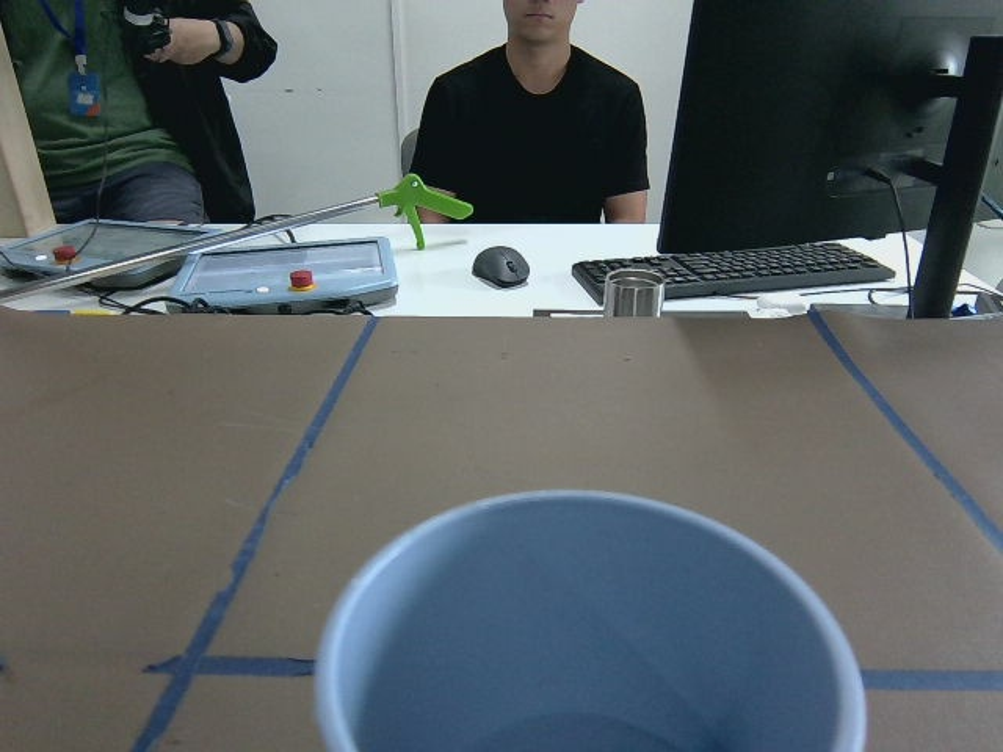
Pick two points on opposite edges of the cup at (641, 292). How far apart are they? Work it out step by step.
Real span ~ 5.6 cm
Opposite edges: (603, 291), (663, 293)
Span in the image = sqrt((663 - 603)**2 + (293 - 291)**2) = 60 px
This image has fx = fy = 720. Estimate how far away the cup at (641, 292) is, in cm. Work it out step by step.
Depth = focal length * real span / span in the image = 720 * 5.6 / 60 = 67.2 cm
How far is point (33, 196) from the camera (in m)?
1.29
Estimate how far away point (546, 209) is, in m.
1.48
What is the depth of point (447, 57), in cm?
234.3
